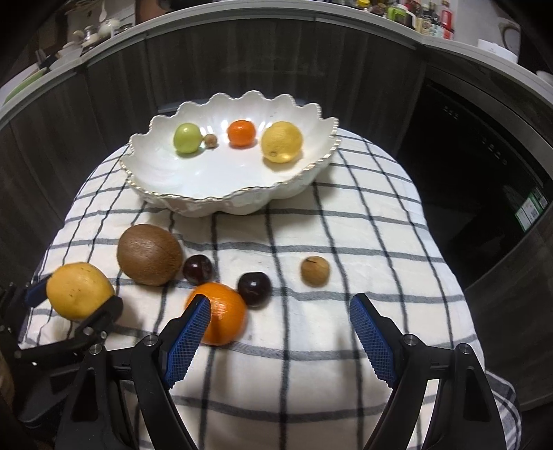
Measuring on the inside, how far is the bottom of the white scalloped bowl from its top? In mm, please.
61 mm
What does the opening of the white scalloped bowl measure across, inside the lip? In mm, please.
274 mm
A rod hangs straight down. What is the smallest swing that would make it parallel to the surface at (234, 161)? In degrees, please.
87 degrees
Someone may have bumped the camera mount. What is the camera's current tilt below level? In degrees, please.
50 degrees
